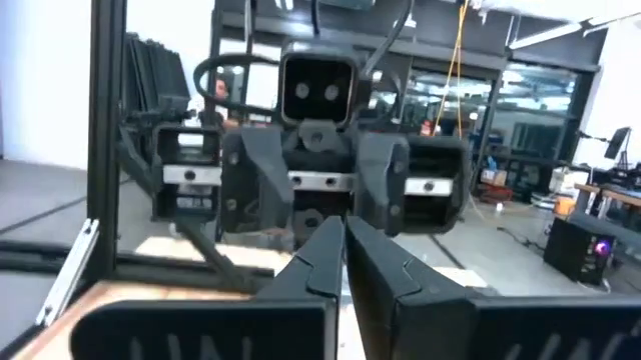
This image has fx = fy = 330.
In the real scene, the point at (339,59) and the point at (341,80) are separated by 1.3 centimeters, point to point.
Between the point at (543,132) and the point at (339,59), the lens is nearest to the point at (339,59).
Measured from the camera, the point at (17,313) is 43.9 centimeters away.
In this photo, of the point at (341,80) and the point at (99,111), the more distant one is the point at (99,111).
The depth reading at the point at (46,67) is 365.3 centimeters.
